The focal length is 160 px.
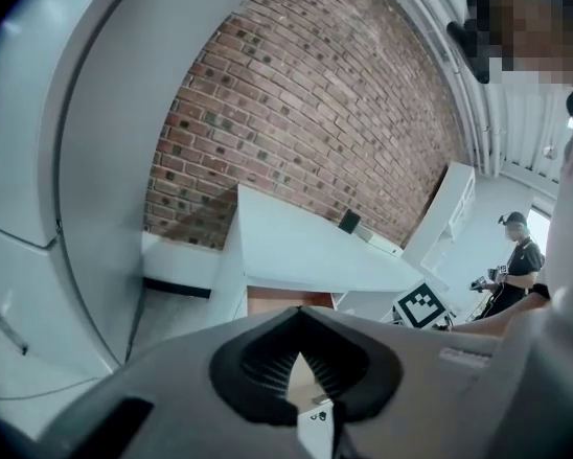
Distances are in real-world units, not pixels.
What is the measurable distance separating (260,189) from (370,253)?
64.6 centimetres

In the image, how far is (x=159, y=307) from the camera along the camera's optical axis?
700 mm

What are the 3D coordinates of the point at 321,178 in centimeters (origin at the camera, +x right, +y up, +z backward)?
(20.1, 29.8, -87.3)

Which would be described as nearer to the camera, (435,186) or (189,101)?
(189,101)

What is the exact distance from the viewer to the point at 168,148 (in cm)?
56.2

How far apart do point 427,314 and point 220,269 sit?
0.79m

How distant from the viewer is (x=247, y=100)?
57.8 centimetres

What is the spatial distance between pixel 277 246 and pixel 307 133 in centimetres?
65.8

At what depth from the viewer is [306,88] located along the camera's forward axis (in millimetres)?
616

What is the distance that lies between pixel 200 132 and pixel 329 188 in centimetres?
74.8

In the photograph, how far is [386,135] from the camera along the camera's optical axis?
0.86 m

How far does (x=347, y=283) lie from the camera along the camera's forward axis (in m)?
0.34

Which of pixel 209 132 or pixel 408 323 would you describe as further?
pixel 209 132

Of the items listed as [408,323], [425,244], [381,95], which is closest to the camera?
[408,323]

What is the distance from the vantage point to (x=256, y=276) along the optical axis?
0.24m

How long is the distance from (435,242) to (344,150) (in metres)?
1.34

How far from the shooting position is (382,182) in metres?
1.03

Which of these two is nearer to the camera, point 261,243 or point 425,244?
point 261,243

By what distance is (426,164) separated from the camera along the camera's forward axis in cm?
111.7

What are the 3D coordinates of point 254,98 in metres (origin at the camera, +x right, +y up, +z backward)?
(-0.148, 0.584, -0.582)

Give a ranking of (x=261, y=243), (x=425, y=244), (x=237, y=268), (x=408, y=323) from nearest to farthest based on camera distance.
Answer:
1. (x=408, y=323)
2. (x=261, y=243)
3. (x=237, y=268)
4. (x=425, y=244)

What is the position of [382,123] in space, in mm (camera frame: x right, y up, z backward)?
(614, 694, -812)

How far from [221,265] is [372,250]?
2.672 ft
